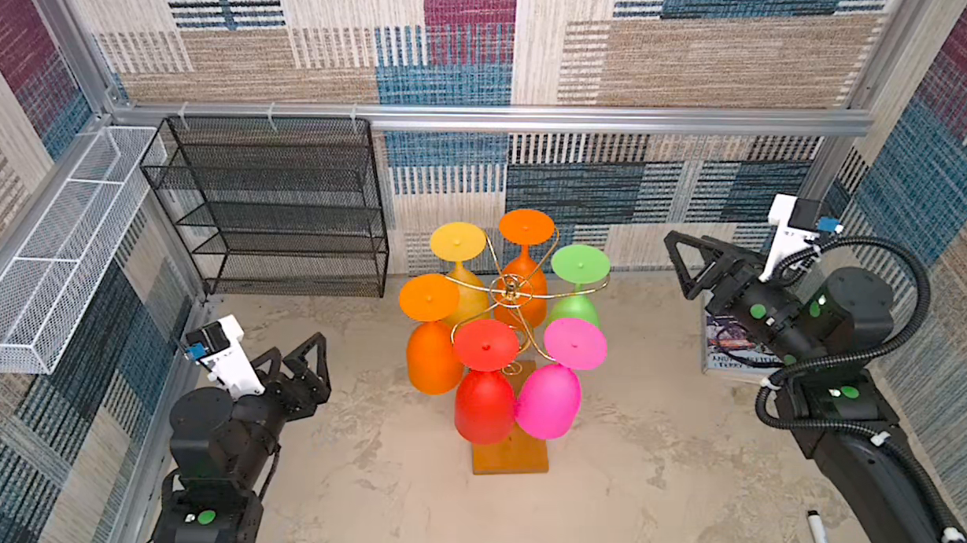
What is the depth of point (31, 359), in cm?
65.0
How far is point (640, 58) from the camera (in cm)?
92.3
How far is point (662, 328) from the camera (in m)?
0.73
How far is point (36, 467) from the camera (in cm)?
79.1
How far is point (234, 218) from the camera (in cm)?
114.7
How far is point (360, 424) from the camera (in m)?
1.01
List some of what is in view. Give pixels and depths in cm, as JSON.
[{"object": "red plastic wine glass", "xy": [485, 405], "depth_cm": 75.8}, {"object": "pink plastic wine glass", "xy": [548, 409], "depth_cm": 78.4}, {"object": "gold wire glass rack", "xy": [512, 455], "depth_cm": 96.1}, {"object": "yellow plastic wine glass", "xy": [459, 242], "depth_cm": 80.6}, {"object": "black mesh shelf unit", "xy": [260, 206], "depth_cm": 112.6}]
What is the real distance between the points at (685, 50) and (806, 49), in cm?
18.6
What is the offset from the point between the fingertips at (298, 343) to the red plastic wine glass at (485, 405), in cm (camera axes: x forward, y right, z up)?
1.5, 23.3, -7.9
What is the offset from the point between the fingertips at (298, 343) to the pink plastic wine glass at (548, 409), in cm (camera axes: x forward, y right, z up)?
4.1, 31.6, -8.7
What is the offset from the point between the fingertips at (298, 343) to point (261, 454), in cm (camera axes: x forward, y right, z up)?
-11.6, -0.7, -11.5
